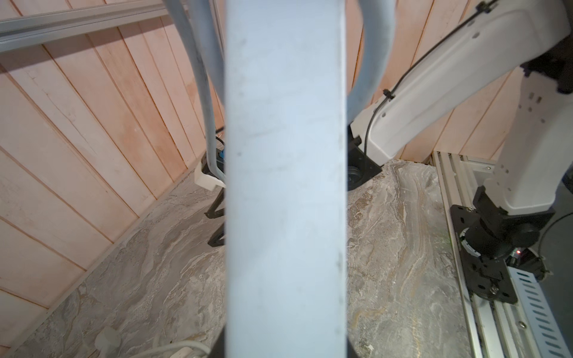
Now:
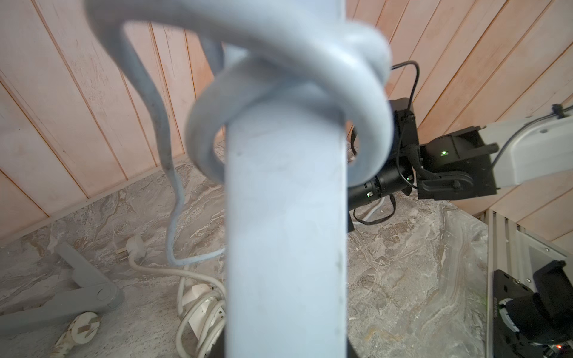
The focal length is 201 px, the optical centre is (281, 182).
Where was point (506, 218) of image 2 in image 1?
[449, 154]
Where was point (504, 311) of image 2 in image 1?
[465, 241]
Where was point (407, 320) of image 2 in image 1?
[386, 289]
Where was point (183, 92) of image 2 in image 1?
[112, 164]
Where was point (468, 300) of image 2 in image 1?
[434, 245]
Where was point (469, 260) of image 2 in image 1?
[427, 207]
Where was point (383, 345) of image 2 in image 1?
[370, 323]
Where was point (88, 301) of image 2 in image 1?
out of view
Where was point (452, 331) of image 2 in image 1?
[427, 281]
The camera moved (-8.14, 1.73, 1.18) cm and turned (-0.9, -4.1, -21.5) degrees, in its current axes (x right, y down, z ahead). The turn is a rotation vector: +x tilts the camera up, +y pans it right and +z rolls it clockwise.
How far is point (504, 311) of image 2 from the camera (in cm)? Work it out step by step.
Same point in image 1: (465, 241)
Lens distortion: small, but non-square pixels can throw off triangulation
Estimated depth ≈ 37.5 cm
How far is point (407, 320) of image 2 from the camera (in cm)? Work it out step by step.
Same point in image 1: (386, 289)
Lens distortion: small, but non-square pixels can throw off triangulation
Estimated depth ≈ 35.3 cm
